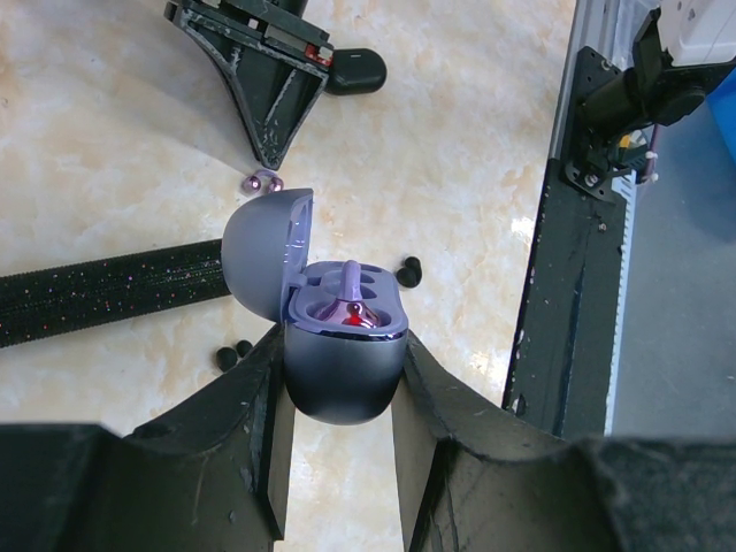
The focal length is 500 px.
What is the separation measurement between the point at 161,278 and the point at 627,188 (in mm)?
531

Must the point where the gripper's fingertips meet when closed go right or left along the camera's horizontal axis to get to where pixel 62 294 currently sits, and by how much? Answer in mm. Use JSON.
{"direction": "left", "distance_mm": 164}

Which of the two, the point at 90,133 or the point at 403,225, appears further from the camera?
the point at 403,225

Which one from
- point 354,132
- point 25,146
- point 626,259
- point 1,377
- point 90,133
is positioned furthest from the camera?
point 626,259

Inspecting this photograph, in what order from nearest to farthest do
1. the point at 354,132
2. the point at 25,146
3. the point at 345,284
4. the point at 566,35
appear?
the point at 345,284
the point at 25,146
the point at 354,132
the point at 566,35

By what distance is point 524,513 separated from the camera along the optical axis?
42 mm

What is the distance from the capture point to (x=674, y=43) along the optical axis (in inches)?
17.23

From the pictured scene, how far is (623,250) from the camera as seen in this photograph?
1.851 ft

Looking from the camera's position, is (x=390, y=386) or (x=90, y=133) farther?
(x=90, y=133)

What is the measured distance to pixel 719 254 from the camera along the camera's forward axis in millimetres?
654

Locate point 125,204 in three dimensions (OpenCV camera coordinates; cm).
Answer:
(-16.6, -4.9, 33.0)

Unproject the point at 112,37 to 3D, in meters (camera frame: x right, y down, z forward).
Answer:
(-0.187, -0.175, 0.350)

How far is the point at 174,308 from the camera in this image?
0.33 m

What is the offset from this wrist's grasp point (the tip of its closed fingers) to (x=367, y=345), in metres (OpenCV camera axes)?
(0.008, -0.005, -0.048)

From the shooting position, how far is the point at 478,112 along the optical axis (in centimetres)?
51.4

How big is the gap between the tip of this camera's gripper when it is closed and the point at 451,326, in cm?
30.0

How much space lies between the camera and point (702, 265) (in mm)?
630

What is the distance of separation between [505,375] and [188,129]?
1.106ft

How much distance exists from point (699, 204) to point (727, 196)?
73 mm

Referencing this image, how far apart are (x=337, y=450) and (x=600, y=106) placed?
0.46 m

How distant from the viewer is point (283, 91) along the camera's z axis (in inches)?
13.18

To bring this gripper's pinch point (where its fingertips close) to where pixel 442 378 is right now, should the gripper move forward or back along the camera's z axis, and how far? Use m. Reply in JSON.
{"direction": "back", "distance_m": 0.048}

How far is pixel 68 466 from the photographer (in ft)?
0.10

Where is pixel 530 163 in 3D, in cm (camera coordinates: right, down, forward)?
(17.0, -11.8, 53.3)

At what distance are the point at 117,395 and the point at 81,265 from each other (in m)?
0.09

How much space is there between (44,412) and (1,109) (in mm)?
195

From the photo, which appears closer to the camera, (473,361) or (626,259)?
(473,361)
